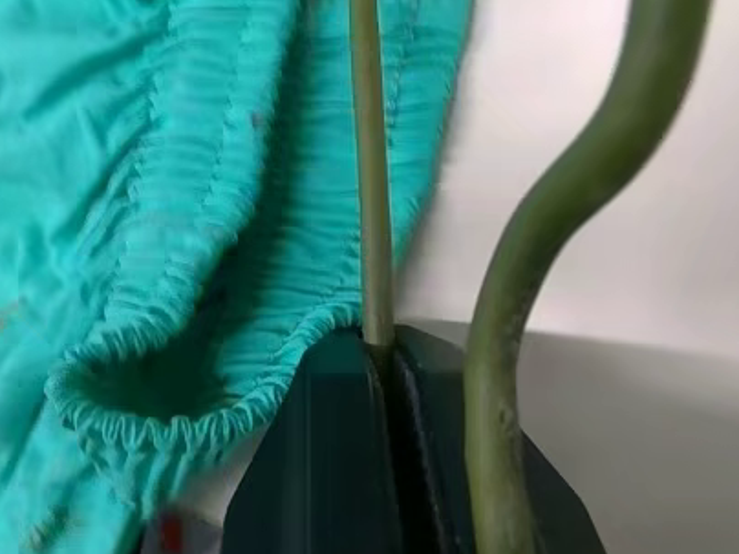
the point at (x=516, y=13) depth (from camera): 10.5cm
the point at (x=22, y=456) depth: 11.0cm
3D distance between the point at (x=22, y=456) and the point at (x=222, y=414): 4.1cm
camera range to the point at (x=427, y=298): 10.6cm
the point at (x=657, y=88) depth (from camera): 5.1cm
